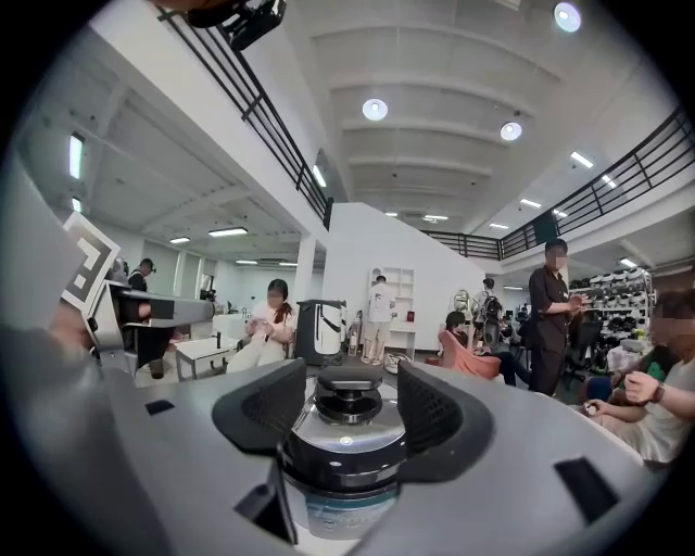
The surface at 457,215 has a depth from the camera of 267.6 inches.
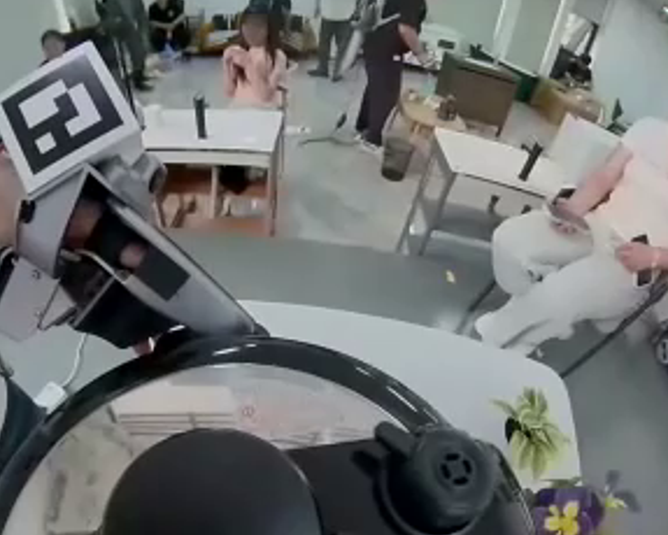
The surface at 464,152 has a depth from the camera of 69.0 inches.
